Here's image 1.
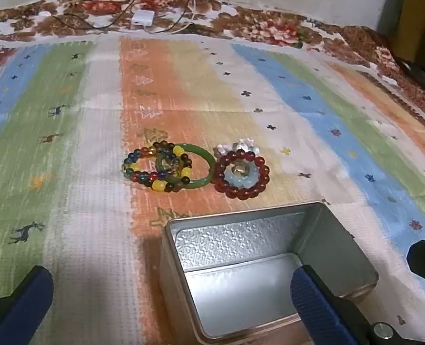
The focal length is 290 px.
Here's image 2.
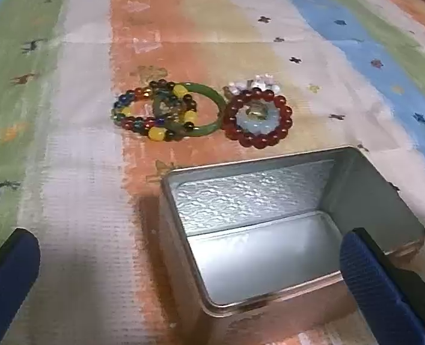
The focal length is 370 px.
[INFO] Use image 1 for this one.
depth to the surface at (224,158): 0.361 metres.
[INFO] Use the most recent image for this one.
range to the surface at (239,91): 0.391 metres.
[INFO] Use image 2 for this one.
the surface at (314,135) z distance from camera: 0.361 metres.
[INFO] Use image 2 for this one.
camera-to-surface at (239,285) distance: 0.242 metres.
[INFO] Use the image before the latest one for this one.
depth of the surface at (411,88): 0.966 metres.
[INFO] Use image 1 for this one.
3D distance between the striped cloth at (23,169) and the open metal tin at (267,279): 0.294 metres.
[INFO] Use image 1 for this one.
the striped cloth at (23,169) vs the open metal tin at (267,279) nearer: The open metal tin.
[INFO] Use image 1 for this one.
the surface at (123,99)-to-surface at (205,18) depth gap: 0.472 metres.
